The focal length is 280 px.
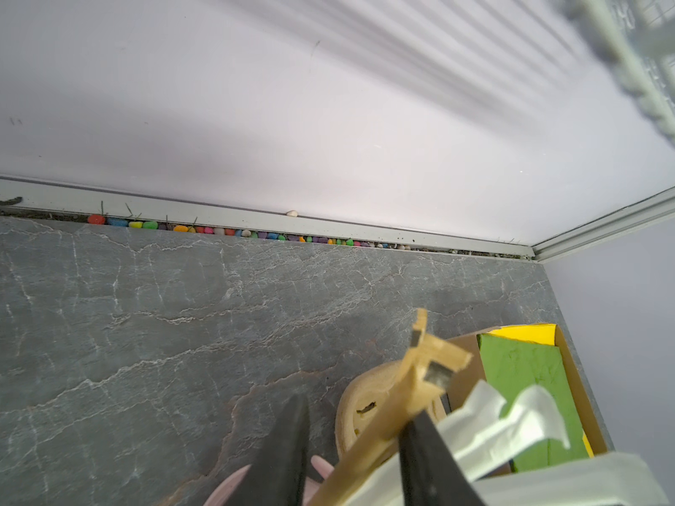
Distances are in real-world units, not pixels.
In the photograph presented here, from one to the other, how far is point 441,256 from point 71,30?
1.330 feet

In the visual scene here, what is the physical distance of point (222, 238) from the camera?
267mm

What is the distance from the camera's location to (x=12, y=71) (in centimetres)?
15.8

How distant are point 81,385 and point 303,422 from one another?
0.190 m

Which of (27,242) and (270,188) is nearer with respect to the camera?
(27,242)

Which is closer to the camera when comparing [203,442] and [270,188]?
[203,442]

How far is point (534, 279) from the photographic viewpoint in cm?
53.3

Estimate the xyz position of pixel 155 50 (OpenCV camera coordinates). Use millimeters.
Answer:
(-100, -104, 159)

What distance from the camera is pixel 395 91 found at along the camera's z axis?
207 millimetres

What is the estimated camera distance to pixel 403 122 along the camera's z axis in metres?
0.235

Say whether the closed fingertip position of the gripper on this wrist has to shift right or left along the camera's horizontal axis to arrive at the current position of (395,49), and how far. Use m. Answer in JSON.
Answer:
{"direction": "right", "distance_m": 0.034}

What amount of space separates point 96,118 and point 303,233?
19.1 cm

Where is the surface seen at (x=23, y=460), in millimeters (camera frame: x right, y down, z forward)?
(-176, 109, 169)

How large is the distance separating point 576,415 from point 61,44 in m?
0.592

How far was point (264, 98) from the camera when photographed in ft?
0.643

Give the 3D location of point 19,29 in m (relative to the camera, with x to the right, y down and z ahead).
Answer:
(-0.153, -0.101, 0.142)

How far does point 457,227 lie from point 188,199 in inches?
15.24

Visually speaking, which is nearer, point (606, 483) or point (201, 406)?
point (606, 483)

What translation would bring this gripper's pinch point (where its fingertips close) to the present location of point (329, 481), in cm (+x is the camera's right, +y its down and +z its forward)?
(-0.6, 3.3, 1.6)

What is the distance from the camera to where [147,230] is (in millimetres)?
239

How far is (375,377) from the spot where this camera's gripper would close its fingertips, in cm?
14.9

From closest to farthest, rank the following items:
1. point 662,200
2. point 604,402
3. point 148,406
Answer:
point 148,406
point 662,200
point 604,402

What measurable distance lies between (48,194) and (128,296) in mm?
99

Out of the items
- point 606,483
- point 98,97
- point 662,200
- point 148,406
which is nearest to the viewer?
point 606,483

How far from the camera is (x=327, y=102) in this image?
8.12 inches

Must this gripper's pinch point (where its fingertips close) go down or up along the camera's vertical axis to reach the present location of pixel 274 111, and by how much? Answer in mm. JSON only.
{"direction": "up", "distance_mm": 146}

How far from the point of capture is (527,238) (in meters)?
0.568
